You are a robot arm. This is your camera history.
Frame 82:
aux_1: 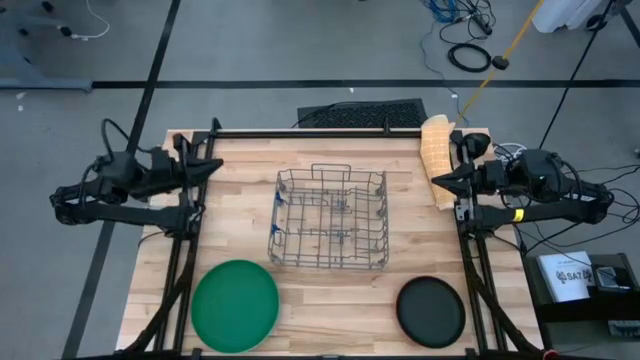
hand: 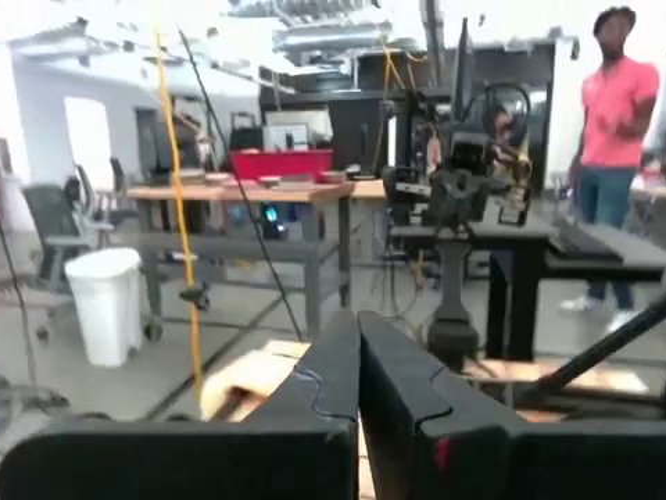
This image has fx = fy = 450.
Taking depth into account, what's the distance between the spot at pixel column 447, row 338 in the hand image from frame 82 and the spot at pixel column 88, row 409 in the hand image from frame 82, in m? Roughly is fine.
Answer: 2.09 metres
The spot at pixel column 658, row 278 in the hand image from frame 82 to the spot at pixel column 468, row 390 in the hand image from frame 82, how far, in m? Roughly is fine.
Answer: 1.35 metres
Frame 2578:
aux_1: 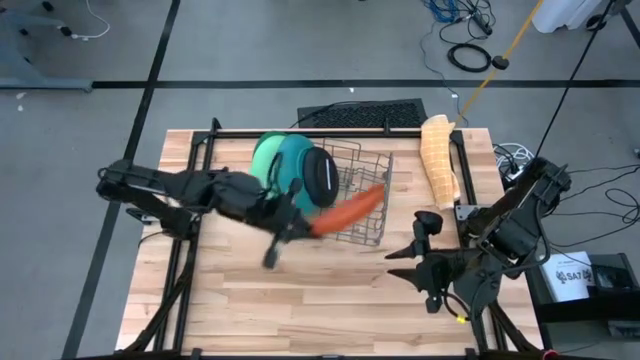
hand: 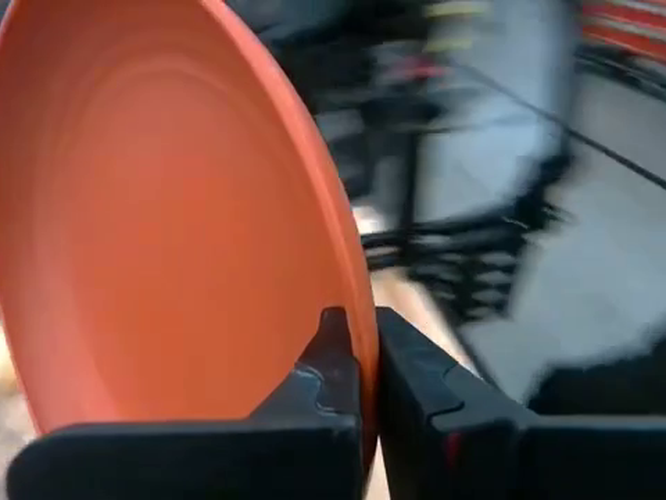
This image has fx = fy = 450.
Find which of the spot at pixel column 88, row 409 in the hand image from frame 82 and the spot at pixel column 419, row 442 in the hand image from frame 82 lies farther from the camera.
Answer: the spot at pixel column 88, row 409 in the hand image from frame 82
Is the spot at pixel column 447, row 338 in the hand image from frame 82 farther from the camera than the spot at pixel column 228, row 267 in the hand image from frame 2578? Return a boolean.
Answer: true
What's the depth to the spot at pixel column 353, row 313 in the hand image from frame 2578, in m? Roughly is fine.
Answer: 0.08 metres
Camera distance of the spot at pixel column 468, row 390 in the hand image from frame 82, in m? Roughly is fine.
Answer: 0.07 metres
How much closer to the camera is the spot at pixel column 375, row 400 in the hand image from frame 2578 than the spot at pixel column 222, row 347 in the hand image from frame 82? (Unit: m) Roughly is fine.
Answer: 2.75 metres
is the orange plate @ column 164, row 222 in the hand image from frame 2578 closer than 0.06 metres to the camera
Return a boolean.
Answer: false
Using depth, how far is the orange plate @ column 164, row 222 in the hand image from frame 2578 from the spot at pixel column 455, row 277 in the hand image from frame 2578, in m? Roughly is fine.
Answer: 0.69 metres
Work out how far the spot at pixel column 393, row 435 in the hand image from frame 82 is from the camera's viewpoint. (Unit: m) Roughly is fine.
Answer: 0.08 metres
